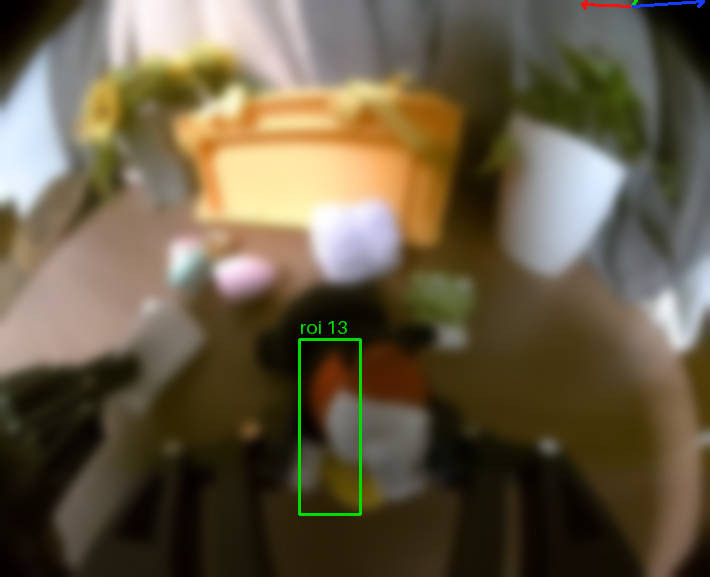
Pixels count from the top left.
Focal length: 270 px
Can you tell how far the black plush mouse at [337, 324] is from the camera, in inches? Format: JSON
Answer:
{"estimate_in": 5.1}
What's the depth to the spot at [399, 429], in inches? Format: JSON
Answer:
{"estimate_in": 3.0}
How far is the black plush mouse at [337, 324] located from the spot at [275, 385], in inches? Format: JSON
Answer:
{"estimate_in": 2.7}
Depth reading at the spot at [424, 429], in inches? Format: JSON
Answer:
{"estimate_in": 3.0}
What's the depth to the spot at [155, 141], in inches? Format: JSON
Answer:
{"estimate_in": 10.1}
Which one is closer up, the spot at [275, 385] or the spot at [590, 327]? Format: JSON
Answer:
{"estimate": "spot at [275, 385]"}
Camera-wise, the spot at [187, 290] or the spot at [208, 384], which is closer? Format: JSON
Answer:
{"estimate": "spot at [208, 384]"}
